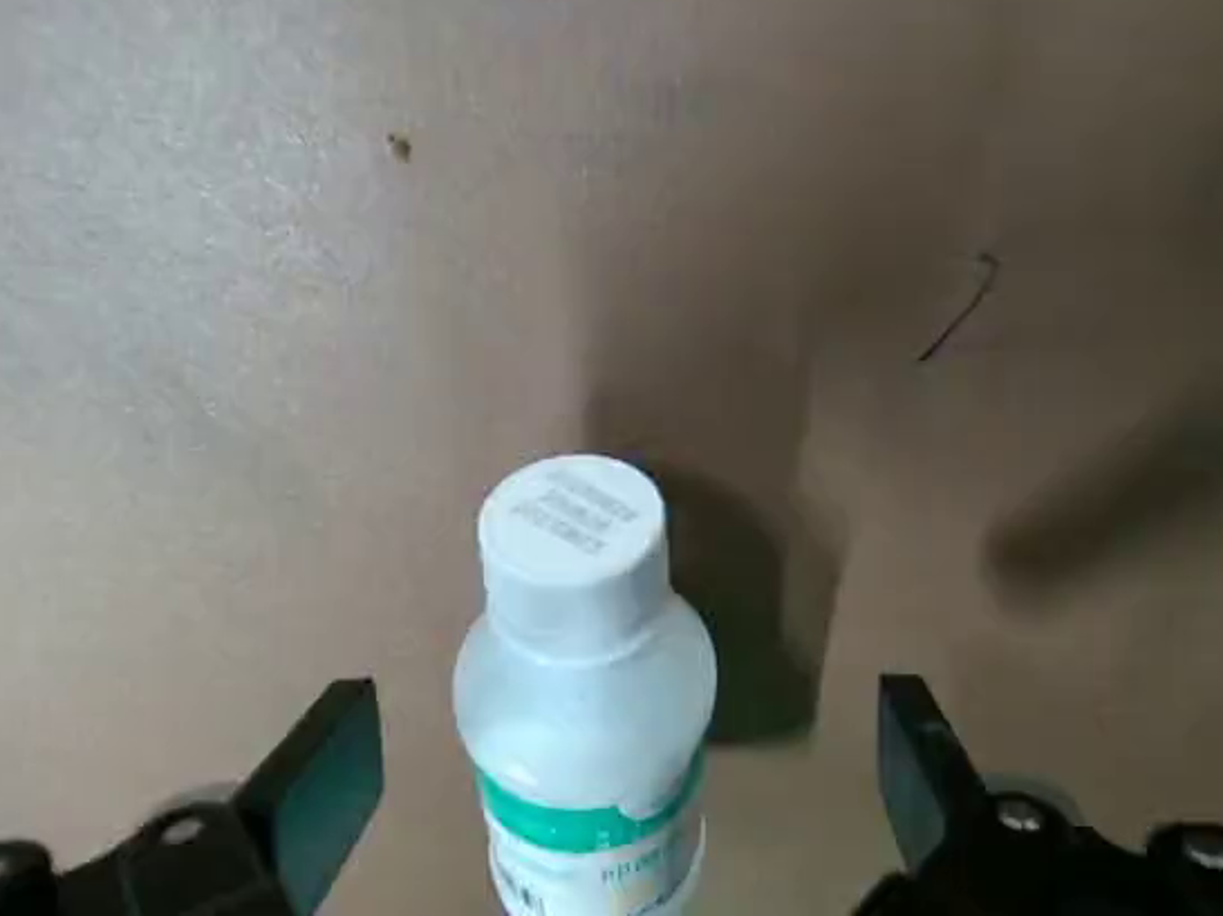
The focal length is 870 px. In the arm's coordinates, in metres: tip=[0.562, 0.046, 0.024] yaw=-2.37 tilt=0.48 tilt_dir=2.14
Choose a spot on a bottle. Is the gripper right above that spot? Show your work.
Bottle: at (581, 717)
Where the gripper would land: (636, 686)
Error right in the image ≈ -0.006 m
Error up in the image ≈ 0.013 m, after correcting for the viewing angle (in raw pixels, the point is below the landing spot)
Image right, in the arm's axes = (cos(yaw), sin(yaw)) = (cos(-2.37), sin(-2.37)) = (-0.717, -0.697)
Image up, in the arm's axes = (-sin(yaw), cos(yaw)) = (0.697, -0.717)
Move = error right × image right + error up × image up = -0.006 × (-0.717, -0.697) + 0.013 × (0.697, -0.717) = (0.013, -0.005) m
New position = tip + move = (0.562, 0.046) + (0.013, -0.005) = (0.575, 0.041) m
Length of the move = √(0.013² + (-0.005)²) = 0.014 m
Lined up (within 0.02 m)? 0.014 < 0.02, so yes
